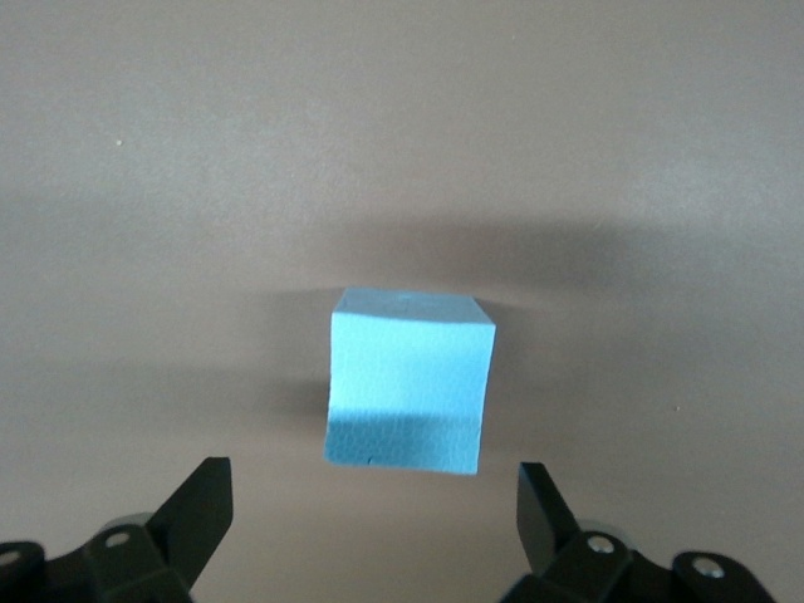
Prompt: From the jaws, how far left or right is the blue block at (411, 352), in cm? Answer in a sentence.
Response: For the fingers to line up with the blue block at (411, 352), the hand should shift 1.2 centimetres to the right.

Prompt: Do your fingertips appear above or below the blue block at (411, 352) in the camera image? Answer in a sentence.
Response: In the camera image, the fingertips are below the blue block at (411, 352).

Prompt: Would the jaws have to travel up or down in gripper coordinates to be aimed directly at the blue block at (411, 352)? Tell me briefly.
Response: It's up in the gripper's frame.

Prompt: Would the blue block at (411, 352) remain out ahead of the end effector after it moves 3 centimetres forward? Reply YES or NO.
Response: NO

